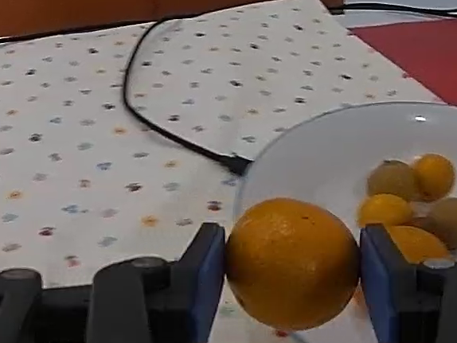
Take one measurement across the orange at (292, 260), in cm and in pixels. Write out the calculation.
Real size ≈ 3.2 cm
Edge pixels: (292, 199), (292, 330)
Size in pixels = 330 − 199 = 131 px
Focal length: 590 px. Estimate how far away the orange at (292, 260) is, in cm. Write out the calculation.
Distance = focal length × real size ÷ size in pixels = 590 × 3.2 ÷ 131 = 14.4 cm
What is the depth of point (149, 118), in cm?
37.2
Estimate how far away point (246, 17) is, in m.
0.524
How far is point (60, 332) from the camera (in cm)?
8.9
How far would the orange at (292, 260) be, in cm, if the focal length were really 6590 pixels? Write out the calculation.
Distance = focal length × real size ÷ size in pixels = 6590 × 3.2 ÷ 131 = 161.0 cm
